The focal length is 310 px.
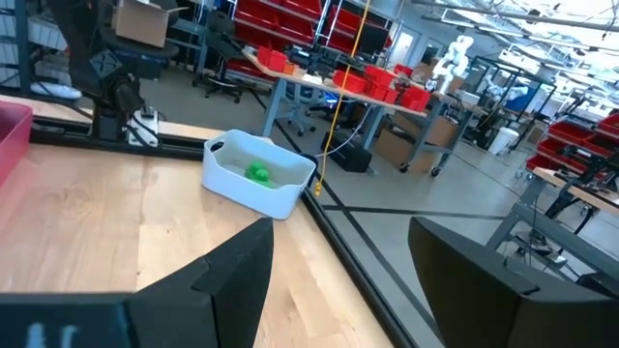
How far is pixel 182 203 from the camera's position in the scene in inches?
20.14

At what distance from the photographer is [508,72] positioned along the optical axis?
4.83 metres

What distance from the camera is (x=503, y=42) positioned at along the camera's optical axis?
4.83 metres

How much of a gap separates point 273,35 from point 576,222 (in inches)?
141.48

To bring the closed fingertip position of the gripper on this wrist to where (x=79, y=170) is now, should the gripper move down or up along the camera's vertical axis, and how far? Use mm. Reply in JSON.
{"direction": "up", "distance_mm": 26}

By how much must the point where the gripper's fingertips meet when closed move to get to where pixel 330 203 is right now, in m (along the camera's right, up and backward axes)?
(0.140, -0.204, -2.345)

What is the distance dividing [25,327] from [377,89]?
2949mm

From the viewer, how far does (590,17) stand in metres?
4.14

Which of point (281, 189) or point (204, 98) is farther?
point (204, 98)

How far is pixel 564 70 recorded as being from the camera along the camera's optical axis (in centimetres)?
452.5

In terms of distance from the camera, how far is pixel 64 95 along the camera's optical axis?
222.4cm

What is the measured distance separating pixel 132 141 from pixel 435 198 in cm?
321.3

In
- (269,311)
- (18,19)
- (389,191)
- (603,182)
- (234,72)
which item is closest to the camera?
(269,311)

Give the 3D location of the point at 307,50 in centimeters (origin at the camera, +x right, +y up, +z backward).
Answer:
(-3.5, 108.9, -273.0)

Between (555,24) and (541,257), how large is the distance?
3.86m

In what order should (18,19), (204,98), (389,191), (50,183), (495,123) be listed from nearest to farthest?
1. (50,183)
2. (18,19)
3. (389,191)
4. (204,98)
5. (495,123)

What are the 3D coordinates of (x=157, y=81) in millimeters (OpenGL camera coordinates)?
(-1687, 1024, -3405)

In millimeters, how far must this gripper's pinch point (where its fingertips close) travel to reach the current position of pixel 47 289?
364

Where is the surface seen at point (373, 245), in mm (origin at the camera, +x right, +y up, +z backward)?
(431, -480, -2146)

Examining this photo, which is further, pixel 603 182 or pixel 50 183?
pixel 603 182

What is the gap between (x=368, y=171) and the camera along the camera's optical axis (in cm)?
336.0

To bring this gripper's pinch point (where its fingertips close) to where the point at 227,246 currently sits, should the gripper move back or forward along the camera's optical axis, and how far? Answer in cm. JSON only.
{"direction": "back", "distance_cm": 2.9}

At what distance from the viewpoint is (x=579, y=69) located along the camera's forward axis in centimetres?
443.6

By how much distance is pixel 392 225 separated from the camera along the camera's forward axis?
2471 millimetres

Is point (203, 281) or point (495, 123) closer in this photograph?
point (203, 281)

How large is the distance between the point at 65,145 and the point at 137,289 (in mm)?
347

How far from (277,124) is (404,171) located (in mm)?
1610
